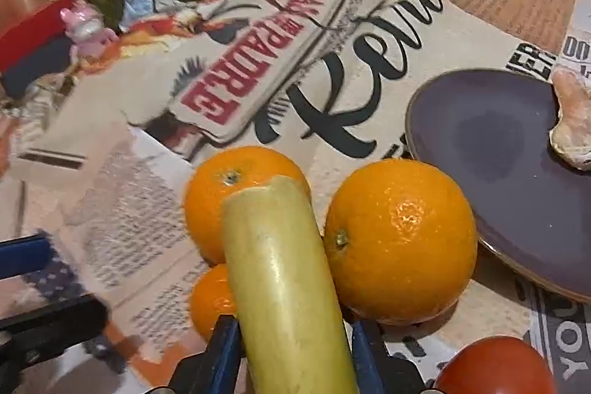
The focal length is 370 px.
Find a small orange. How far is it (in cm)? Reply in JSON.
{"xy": [398, 229], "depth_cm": 12.2}
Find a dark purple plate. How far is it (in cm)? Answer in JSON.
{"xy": [548, 218], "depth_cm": 16.8}
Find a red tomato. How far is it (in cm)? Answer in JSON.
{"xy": [501, 378], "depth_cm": 9.8}
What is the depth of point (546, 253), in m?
0.155
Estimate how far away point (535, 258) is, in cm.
15.1
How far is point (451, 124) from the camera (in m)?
0.209
